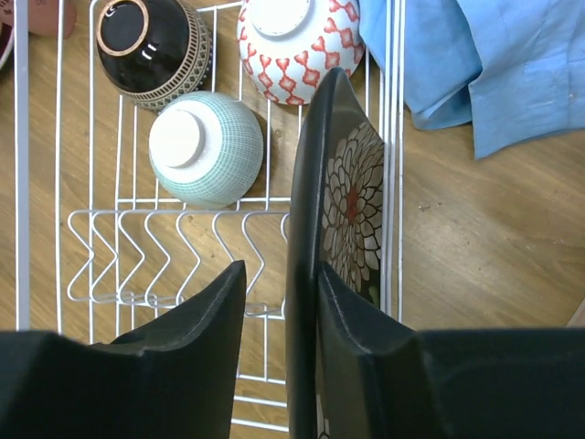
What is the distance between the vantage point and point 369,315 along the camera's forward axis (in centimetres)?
8.8

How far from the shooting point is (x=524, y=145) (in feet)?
0.977

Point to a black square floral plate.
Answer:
[352,202]

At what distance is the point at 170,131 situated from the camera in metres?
0.295

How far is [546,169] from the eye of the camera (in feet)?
0.965

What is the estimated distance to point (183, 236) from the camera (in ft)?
1.249

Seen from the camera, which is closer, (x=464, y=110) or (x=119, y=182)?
(x=464, y=110)

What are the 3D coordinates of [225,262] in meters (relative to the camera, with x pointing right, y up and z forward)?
(-0.072, -0.042, 0.371)

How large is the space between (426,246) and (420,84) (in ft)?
0.452

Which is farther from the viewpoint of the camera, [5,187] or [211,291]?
[5,187]

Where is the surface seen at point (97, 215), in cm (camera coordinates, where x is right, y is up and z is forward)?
(-22.9, 0.7, 41.3)

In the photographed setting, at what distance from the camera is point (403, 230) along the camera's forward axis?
32.4 centimetres

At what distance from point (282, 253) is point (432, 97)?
0.191m

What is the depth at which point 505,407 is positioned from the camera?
29mm

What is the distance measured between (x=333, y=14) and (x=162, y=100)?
0.577 feet

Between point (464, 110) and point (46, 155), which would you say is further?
point (46, 155)

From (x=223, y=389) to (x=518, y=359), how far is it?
0.081m

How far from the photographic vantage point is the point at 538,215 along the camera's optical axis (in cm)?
29.6
